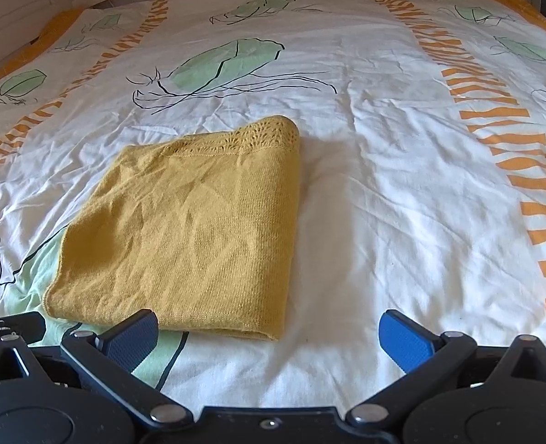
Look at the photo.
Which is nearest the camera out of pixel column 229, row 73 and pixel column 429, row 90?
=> pixel column 429, row 90
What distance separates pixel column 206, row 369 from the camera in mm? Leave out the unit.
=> 190
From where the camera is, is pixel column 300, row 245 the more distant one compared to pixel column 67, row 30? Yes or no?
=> No
